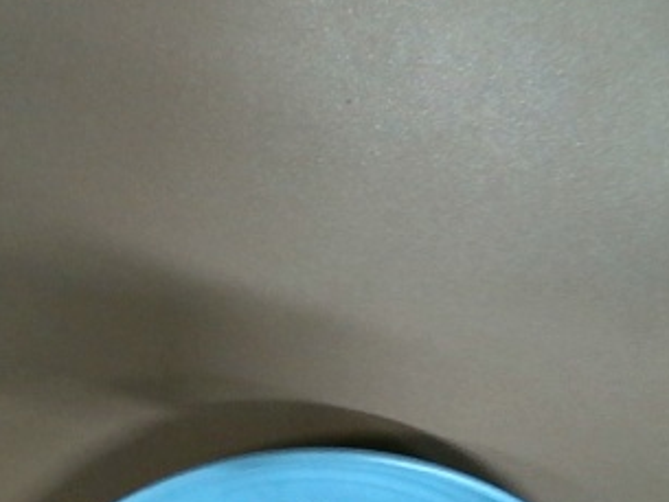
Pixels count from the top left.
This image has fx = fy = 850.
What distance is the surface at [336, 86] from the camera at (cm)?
21.6 cm.
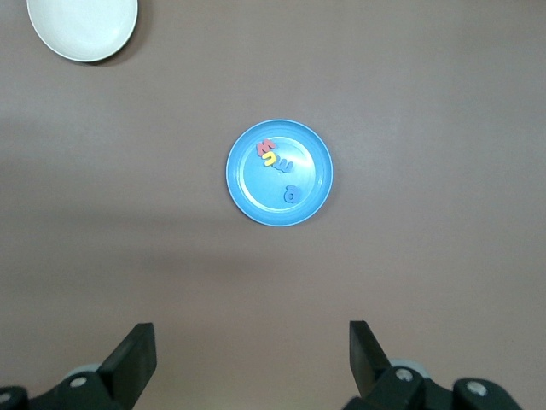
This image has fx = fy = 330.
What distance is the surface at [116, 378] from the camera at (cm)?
11.4 cm.
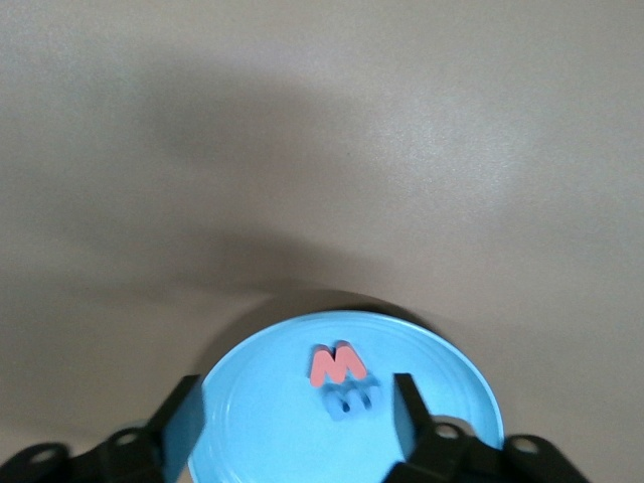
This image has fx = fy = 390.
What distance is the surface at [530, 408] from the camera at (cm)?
26.1 cm.
